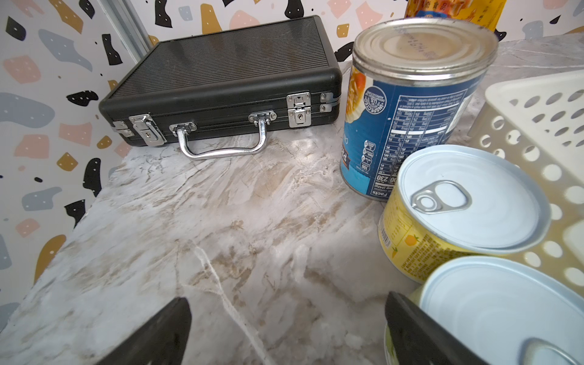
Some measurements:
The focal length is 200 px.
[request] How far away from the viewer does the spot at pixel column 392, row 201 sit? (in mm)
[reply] 140 mm
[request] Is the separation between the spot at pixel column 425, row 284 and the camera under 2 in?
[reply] no
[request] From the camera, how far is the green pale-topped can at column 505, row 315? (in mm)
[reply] 87 mm
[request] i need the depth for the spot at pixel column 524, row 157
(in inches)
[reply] 4.8 in
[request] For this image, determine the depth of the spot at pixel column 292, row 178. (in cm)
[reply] 22.7 cm
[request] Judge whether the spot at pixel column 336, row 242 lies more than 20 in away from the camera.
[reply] no
